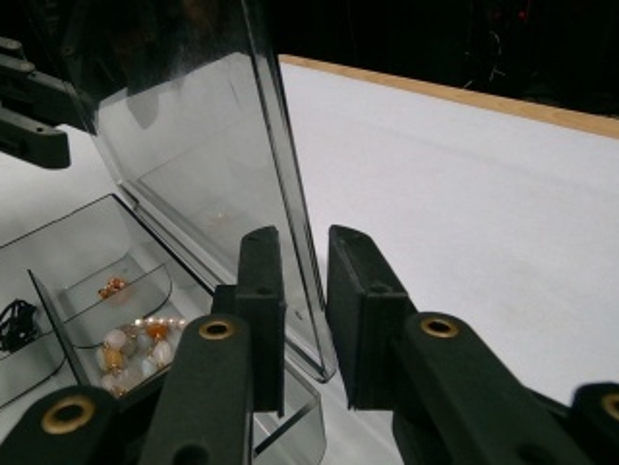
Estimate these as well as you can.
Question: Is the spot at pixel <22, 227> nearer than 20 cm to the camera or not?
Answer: No.

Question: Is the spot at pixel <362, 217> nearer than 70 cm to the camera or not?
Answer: Yes.

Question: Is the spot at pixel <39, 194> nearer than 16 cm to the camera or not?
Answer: No.

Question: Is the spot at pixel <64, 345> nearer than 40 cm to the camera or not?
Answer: Yes.

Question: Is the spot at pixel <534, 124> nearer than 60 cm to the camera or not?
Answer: Yes.

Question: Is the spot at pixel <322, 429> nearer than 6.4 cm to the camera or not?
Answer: No.

